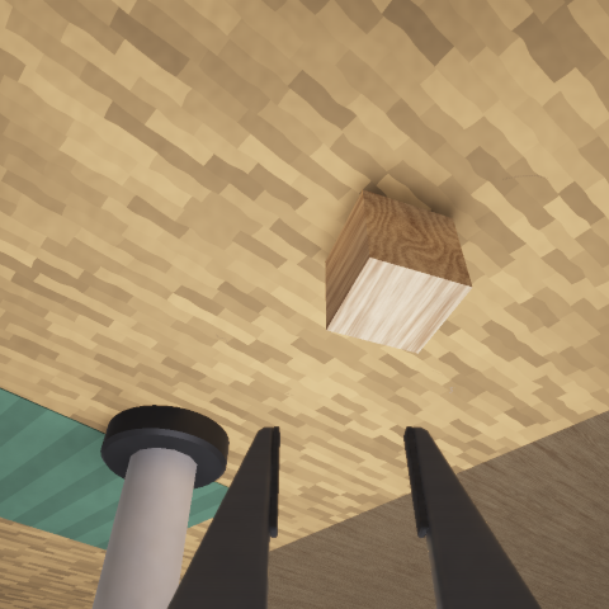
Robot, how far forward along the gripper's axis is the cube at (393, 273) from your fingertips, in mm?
92 millimeters.
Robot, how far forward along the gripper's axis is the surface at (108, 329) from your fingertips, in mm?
141 millimeters.
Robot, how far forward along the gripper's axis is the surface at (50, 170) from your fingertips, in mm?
141 millimeters.
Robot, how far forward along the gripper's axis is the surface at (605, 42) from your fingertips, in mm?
137 millimeters.
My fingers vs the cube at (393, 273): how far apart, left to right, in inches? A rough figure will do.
1 inch right.
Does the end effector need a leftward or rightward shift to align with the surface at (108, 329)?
Left.
